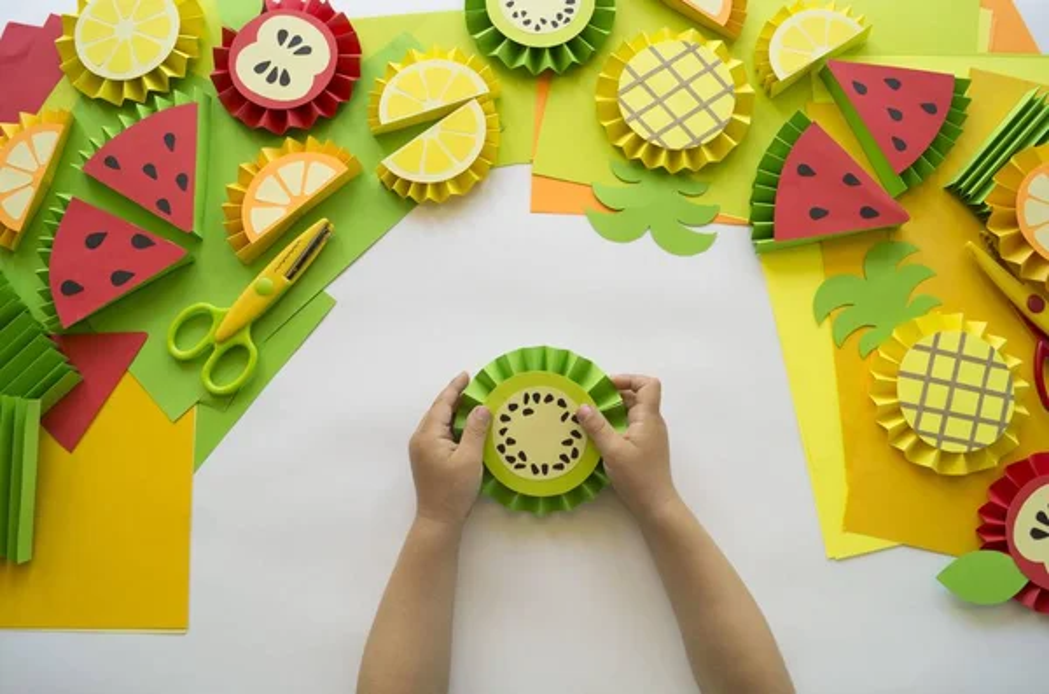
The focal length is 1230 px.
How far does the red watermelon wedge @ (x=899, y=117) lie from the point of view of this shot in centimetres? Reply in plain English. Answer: Relative to the camera, the red watermelon wedge @ (x=899, y=117) sits at a depth of 95.4 cm.
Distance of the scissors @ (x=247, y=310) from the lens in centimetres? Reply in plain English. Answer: Looking through the camera, the scissors @ (x=247, y=310) is about 92.9 cm away.
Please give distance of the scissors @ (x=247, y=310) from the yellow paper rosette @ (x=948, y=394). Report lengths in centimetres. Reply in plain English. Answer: The actual distance between the scissors @ (x=247, y=310) and the yellow paper rosette @ (x=948, y=394) is close to 52.7 cm.
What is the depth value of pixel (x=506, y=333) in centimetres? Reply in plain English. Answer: From the viewpoint of this photo, pixel (x=506, y=333) is 94.2 cm away.
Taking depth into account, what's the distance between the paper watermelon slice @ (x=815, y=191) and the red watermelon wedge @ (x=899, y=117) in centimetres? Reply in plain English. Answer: The direct distance between the paper watermelon slice @ (x=815, y=191) and the red watermelon wedge @ (x=899, y=117) works out to 9.0 cm.
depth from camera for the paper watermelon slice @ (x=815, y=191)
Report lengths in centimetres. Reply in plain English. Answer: The z-distance from the camera to the paper watermelon slice @ (x=815, y=191) is 94.2 cm.
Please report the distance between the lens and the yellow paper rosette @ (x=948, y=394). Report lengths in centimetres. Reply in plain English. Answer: Relative to the camera, the yellow paper rosette @ (x=948, y=394) sits at a depth of 91.5 cm.
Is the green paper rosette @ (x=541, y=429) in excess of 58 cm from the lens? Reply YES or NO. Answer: YES.
